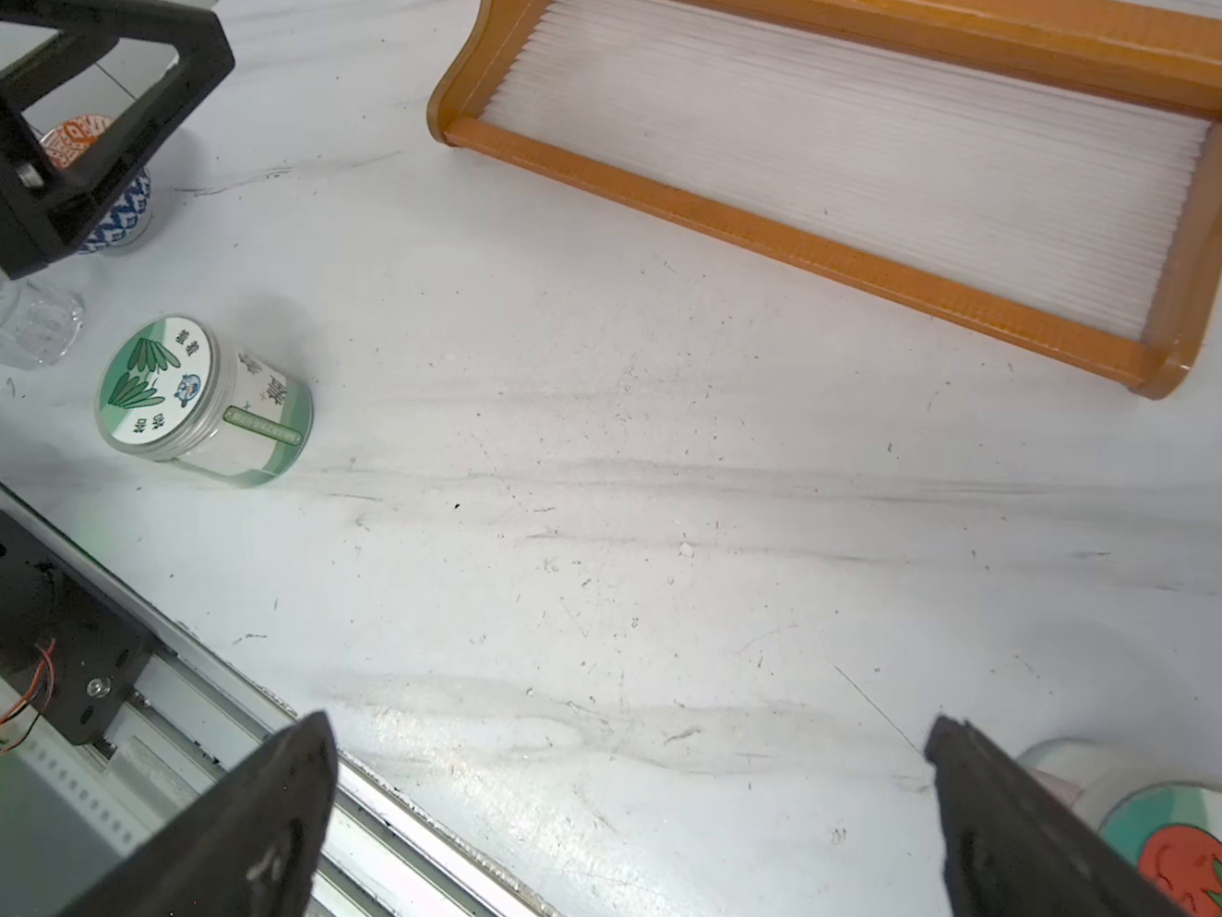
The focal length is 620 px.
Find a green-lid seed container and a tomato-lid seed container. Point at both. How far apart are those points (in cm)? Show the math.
Green-lid seed container: at (202, 398), depth ≈ 35.6 cm
Tomato-lid seed container: at (1213, 860), depth ≈ 20.7 cm
Offset across the image ≈ 46.4 cm
Depth offset = 35.6 - 20.7 = 14.9 cm
Total distance = sqrt(offset across the image^2 + depth offset^2) = sqrt(46.4^2 + 14.9^2) = 48.7 cm
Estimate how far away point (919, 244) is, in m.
0.387
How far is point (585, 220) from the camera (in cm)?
44.4
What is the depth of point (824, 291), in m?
0.391
